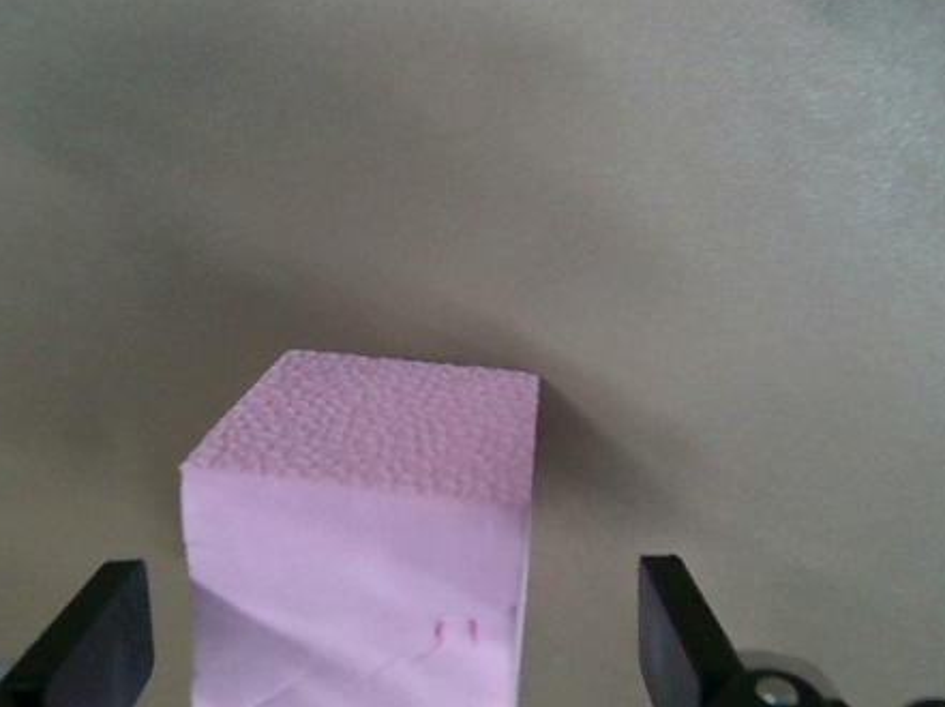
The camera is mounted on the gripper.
<question>Would you say the pink block at (363, 596) is less than 0.012 m from the gripper's fingertips? (yes/no)</question>
<answer>No</answer>
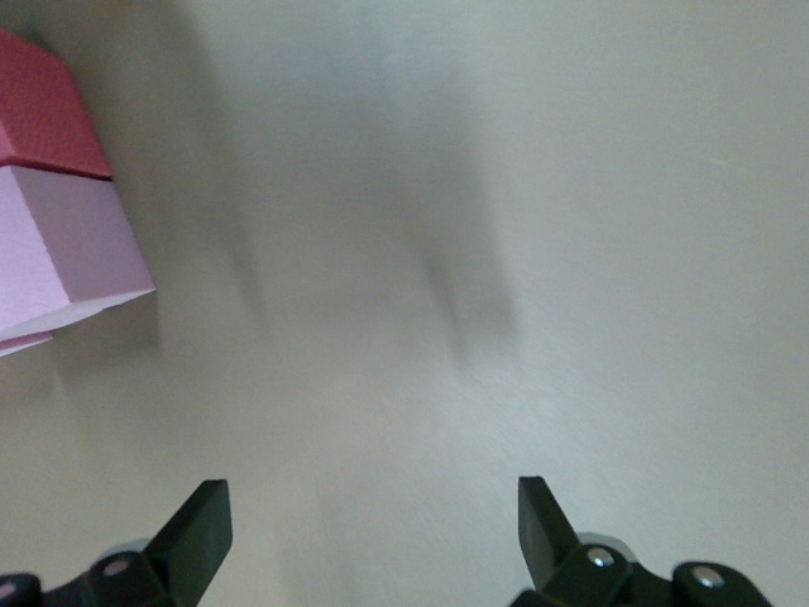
<question>Would you say the pink corner block at (57, 253) is less than 0.08 m from the gripper's fingertips? (yes/no)</question>
<answer>No</answer>
